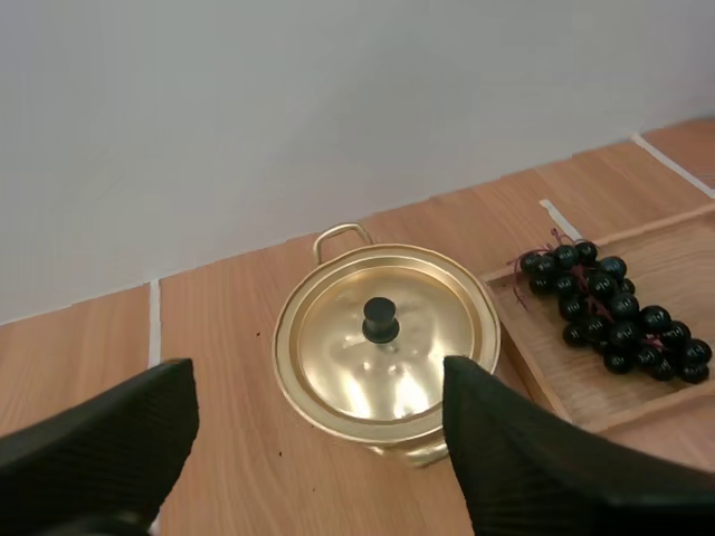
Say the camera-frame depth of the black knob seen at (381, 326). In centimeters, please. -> 30.7
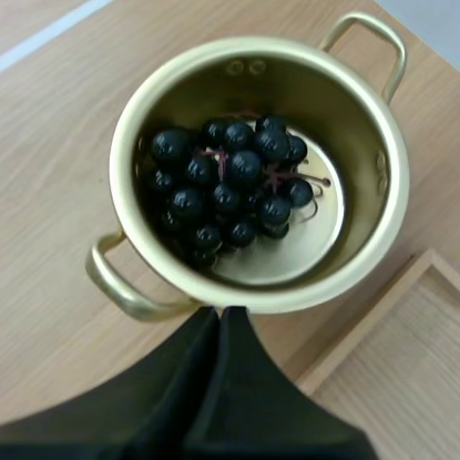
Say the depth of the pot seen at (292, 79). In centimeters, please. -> 27.3
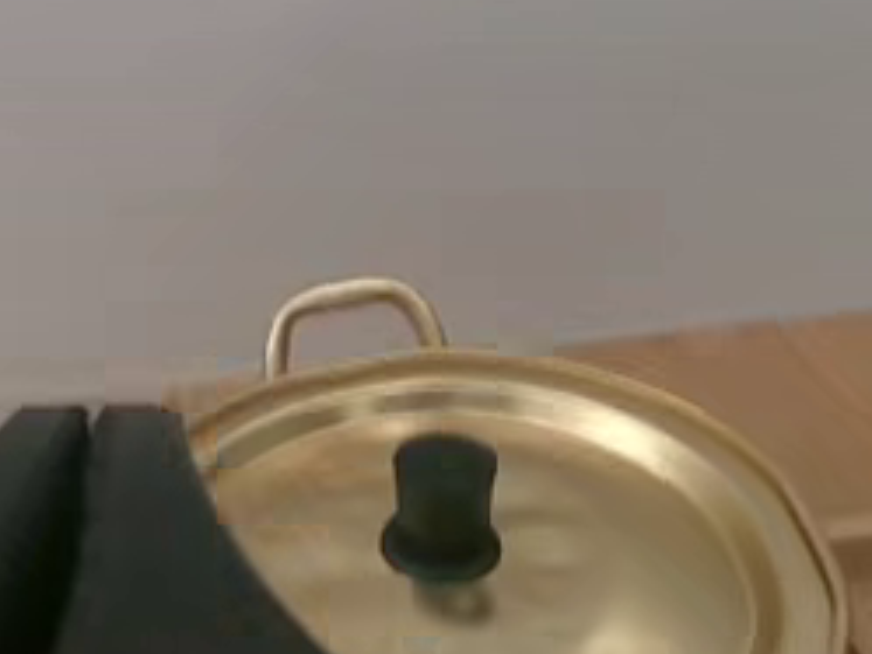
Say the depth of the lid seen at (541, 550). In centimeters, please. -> 30.8
